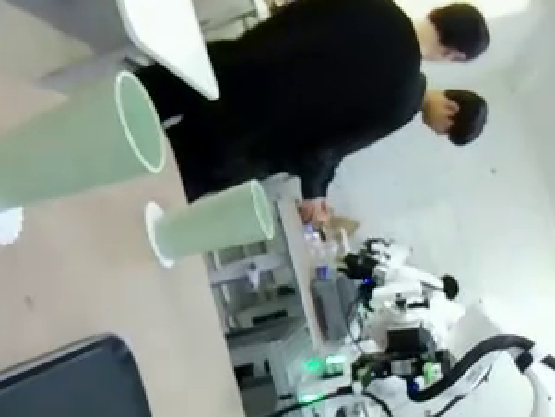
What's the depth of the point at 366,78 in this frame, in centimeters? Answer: That's 180.0 centimeters.
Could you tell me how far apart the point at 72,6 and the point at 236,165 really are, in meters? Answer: Around 1.896 meters, point to point.
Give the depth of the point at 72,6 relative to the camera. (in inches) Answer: About 128.5 inches.
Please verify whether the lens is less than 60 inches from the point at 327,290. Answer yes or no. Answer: no
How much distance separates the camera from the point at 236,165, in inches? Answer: Somewhere near 74.5 inches.
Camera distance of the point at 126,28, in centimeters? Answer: Around 120.7 centimeters.
